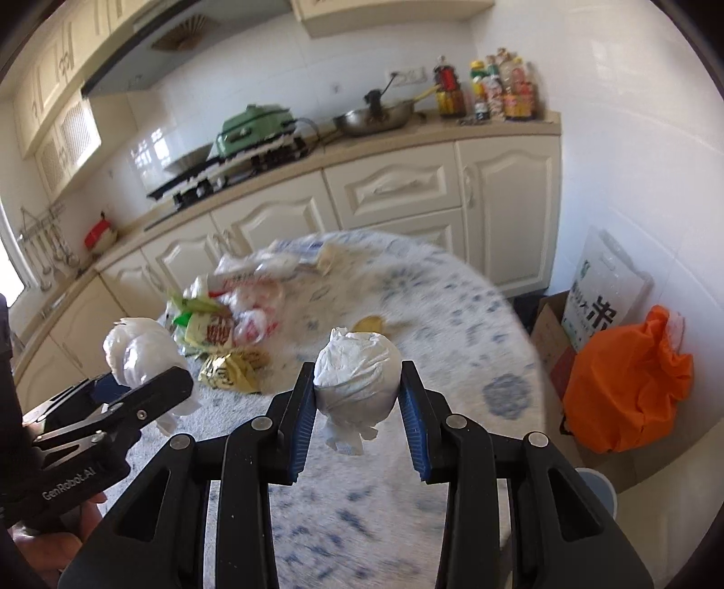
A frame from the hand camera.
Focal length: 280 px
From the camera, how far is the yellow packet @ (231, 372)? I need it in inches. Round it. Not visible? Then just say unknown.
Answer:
roughly 9 inches
